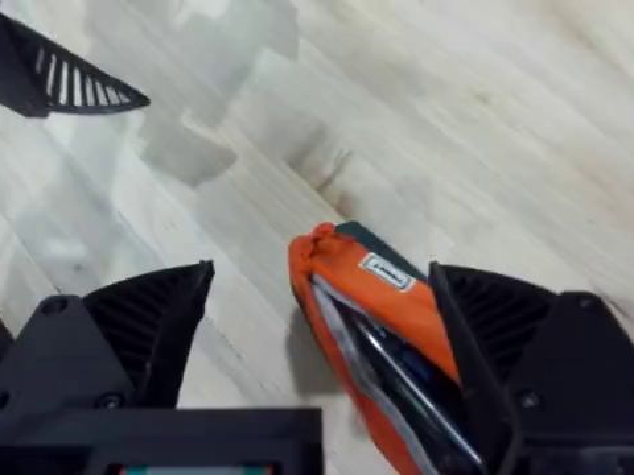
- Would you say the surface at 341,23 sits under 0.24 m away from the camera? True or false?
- False.
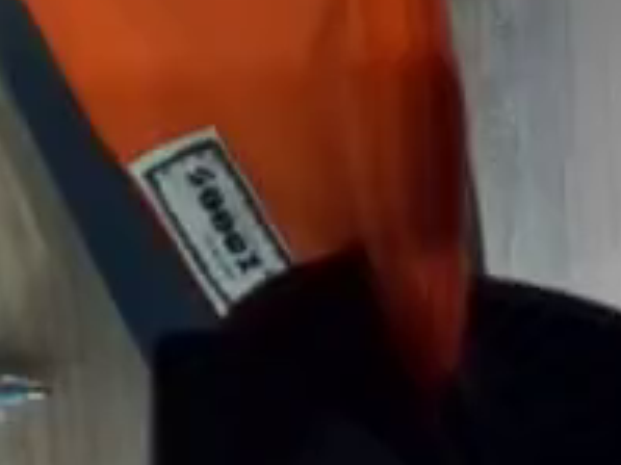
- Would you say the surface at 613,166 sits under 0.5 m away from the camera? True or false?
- True.
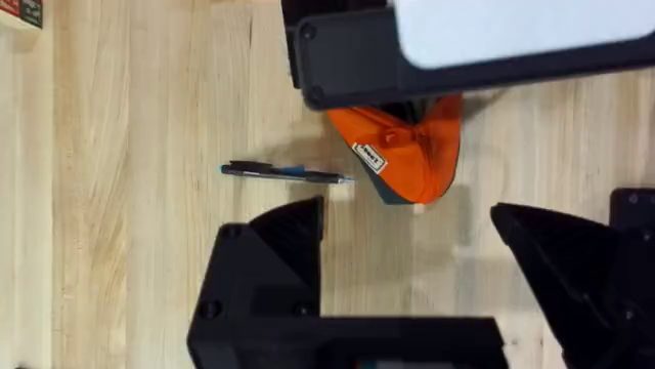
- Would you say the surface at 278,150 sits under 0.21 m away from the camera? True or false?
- False.
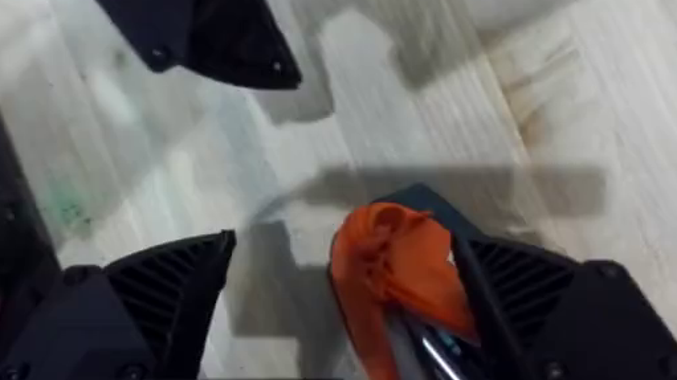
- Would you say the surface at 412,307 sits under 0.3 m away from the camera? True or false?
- True.
